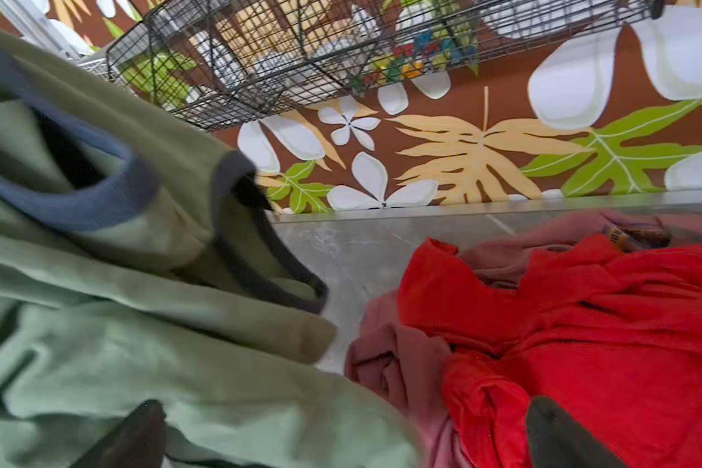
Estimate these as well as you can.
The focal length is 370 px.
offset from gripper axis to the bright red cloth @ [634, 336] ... 205 mm right / 104 mm down
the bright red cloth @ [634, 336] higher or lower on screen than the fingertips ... higher
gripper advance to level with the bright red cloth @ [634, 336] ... 129 mm
